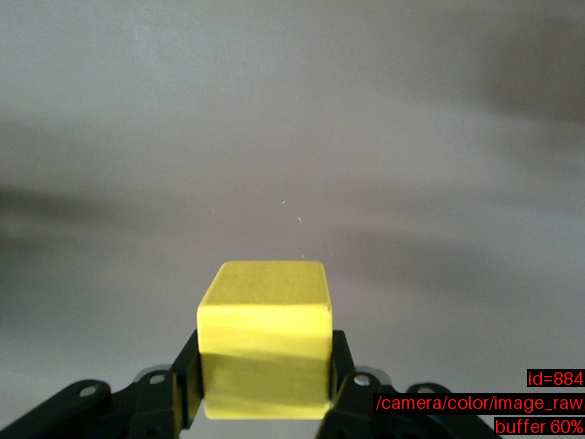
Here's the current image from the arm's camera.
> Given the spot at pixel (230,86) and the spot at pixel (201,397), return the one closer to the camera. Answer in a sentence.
Comparing the spot at pixel (230,86) and the spot at pixel (201,397), the smaller distance from the camera belongs to the spot at pixel (201,397).
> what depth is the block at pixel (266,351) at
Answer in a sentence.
The distance from the camera to the block at pixel (266,351) comes out to 13.1 cm.
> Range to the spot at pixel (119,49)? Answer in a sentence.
Relative to the camera, the spot at pixel (119,49) sits at a depth of 40.1 cm.
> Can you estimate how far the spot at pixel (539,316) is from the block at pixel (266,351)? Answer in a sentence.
The distance separating the block at pixel (266,351) and the spot at pixel (539,316) is roughly 48.4 cm.
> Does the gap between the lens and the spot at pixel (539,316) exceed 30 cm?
yes
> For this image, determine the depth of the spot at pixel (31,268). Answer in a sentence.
The spot at pixel (31,268) has a depth from the camera of 49.6 cm.
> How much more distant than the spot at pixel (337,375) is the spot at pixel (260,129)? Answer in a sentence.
The depth of the spot at pixel (260,129) exceeds that of the spot at pixel (337,375) by 29.5 cm.
